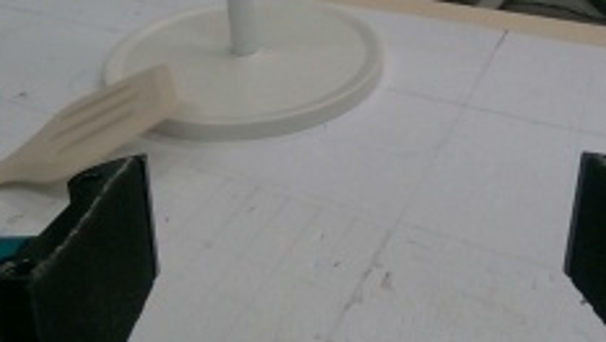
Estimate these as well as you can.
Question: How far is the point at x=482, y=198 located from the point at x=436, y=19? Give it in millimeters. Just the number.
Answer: 238

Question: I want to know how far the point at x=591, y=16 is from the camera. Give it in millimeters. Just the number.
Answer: 2035

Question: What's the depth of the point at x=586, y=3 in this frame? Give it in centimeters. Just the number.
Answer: 213.8

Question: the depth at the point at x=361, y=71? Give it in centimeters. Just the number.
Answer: 39.3

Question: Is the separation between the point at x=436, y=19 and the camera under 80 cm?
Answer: Yes

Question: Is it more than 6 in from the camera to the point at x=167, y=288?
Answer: Yes

